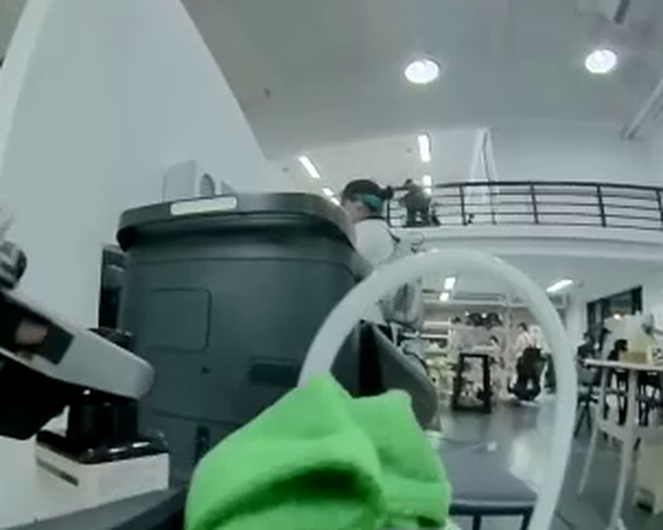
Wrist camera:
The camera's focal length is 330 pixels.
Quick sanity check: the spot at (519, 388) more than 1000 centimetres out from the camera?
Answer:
no
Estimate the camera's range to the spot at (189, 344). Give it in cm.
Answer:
~56.8 centimetres
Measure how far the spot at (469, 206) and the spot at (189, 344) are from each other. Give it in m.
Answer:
~5.971 metres
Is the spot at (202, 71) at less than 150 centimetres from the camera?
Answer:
no
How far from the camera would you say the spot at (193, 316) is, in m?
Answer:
~0.580 metres
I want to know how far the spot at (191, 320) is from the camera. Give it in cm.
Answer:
~57.8 centimetres
